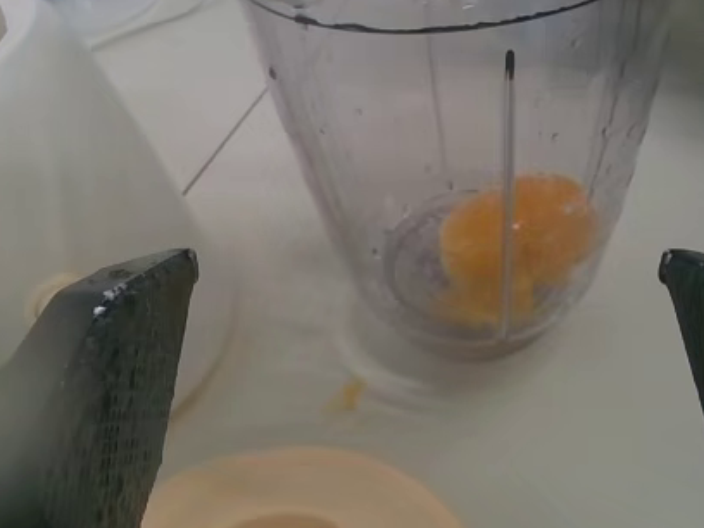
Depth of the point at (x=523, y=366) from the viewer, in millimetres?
Its depth is about 255 millimetres.
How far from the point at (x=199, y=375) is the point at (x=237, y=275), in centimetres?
Roughly 5.5 centimetres in a straight line.
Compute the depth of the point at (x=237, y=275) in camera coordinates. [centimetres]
Somewhere near 31.4 centimetres.
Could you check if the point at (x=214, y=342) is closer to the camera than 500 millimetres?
yes
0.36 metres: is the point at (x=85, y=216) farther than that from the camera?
no
